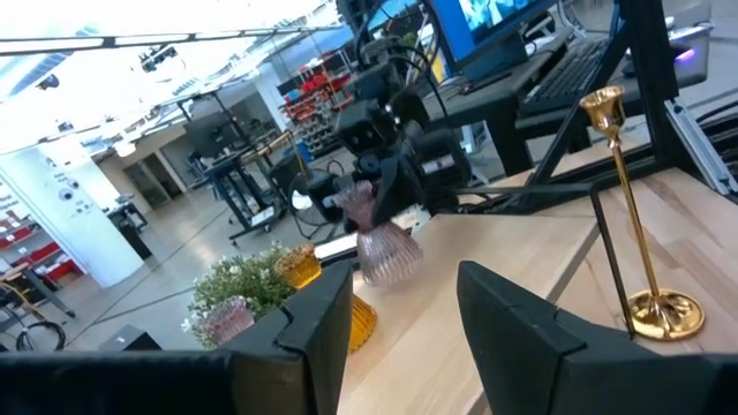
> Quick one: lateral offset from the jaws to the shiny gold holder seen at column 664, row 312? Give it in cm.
27.8 cm to the right
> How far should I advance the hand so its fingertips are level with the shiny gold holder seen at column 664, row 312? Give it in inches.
roughly 8.4 in
